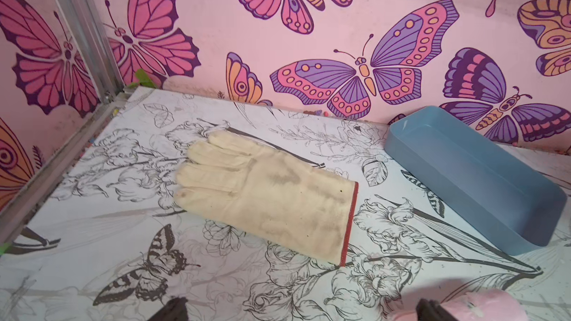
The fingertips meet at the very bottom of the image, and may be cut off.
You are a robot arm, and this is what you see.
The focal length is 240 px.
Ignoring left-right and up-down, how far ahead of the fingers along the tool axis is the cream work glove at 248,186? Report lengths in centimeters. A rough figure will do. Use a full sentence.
The fingertips would draw even with the cream work glove at 248,186 after a forward move of 21 centimeters.
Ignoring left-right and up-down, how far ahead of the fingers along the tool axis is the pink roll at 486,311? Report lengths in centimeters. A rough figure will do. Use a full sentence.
The fingertips would draw even with the pink roll at 486,311 after a forward move of 9 centimeters.
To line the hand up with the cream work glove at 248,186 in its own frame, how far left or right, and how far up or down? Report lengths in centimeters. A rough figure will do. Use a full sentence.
To line the gripper up with the cream work glove at 248,186 in its own frame, it should move 7 centimeters left and 6 centimeters down.
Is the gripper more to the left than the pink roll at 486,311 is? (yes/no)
yes
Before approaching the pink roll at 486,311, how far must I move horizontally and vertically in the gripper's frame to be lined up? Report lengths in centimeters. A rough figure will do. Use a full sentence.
In the gripper's frame, pointing the fingers straight at the pink roll at 486,311 calls for a shift of 18 centimeters right and 13 centimeters down.
